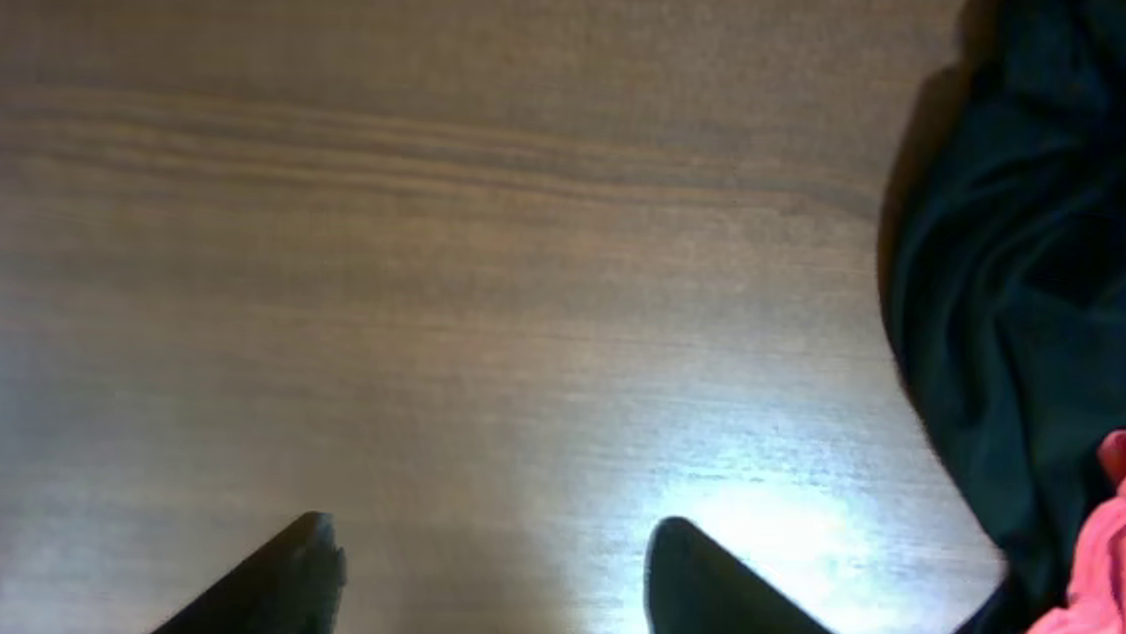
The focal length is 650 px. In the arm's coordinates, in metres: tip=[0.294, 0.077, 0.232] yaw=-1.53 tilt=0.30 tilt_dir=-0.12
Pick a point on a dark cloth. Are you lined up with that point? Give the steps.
Dark cloth: at (1009, 273)
Where the gripper would land: (470, 316)
Gap right in the image ~ 0.266 m
Gap up in the image ~ 0.025 m
Image right, in the arm's axes = (cos(yaw), sin(yaw)) = (cos(-1.53), sin(-1.53)) = (0.041, -0.999)
Image up, in the arm's axes = (-sin(yaw), cos(yaw)) = (0.999, 0.041)
Move = gap right * image right + gap up * image up = 0.266 * (0.041, -0.999) + 0.025 * (0.999, 0.041) = (0.036, -0.265) m
Target = tip + move = (0.294, 0.077) + (0.036, -0.265) = (0.330, -0.188) m
Distance to move = sqrt(0.036**2 + (-0.265)**2) = 0.267 m
Lined up (within 0.02 m)? 0.267 >= 0.02, so no
